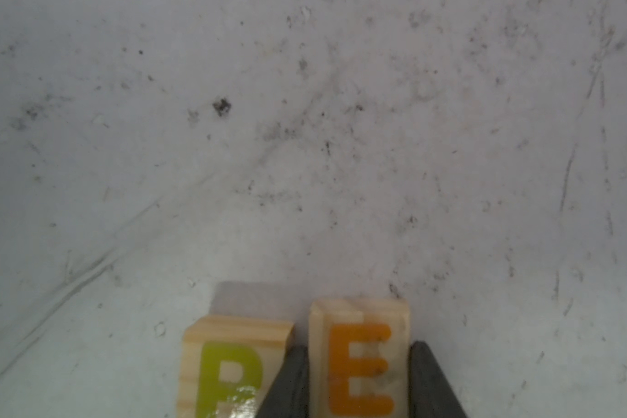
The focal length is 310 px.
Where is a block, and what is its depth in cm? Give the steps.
Position in the image: (360, 330)
Edge pixels: (310, 363), (407, 363)
Span in pixels = 407 - 310 = 97 px
Physical span ~ 2.8 cm
Depth = focal length * physical span / span in pixels = 310 * 2.8 / 97 = 8.9 cm
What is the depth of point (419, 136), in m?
0.106
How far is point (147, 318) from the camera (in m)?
0.103
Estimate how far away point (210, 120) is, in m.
0.107
